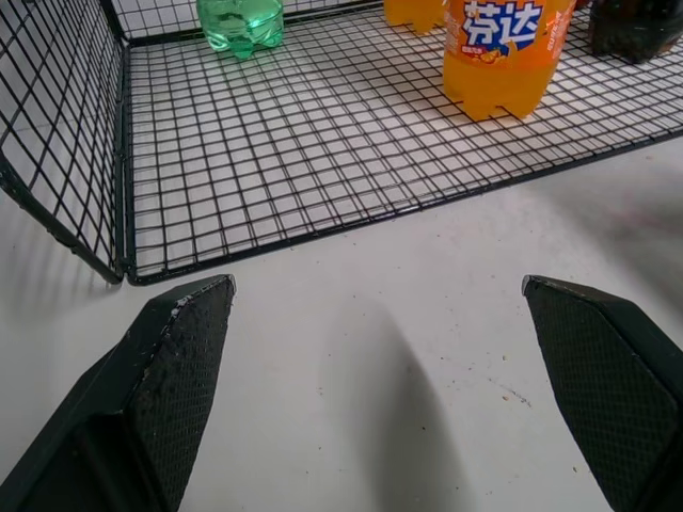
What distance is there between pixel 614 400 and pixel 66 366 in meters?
0.159

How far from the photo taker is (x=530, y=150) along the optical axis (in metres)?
0.219

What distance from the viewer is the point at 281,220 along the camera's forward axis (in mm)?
191

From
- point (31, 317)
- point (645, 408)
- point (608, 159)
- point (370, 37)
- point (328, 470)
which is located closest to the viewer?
point (645, 408)

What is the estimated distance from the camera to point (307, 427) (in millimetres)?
126

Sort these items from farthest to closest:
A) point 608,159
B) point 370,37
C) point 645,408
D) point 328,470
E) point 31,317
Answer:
point 370,37
point 608,159
point 31,317
point 328,470
point 645,408

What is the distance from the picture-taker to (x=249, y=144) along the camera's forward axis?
9.21 inches

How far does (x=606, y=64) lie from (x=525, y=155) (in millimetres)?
130

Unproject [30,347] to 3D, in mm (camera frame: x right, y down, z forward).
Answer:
(-112, 32, 149)

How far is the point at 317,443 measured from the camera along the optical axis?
0.123 meters

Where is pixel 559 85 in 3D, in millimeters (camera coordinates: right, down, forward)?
(138, -109, 264)

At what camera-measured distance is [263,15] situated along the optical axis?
11.47 inches

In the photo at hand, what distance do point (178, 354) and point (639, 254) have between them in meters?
0.178

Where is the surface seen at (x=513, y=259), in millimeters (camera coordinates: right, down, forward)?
(69, 1, 169)

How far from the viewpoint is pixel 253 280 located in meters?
0.167

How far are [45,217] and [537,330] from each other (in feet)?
0.460

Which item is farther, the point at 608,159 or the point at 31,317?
the point at 608,159

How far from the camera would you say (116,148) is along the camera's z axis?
0.232m

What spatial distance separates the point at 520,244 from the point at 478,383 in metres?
0.068

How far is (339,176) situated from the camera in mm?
211

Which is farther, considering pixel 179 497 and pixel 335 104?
pixel 335 104

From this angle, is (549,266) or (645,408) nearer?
(645,408)
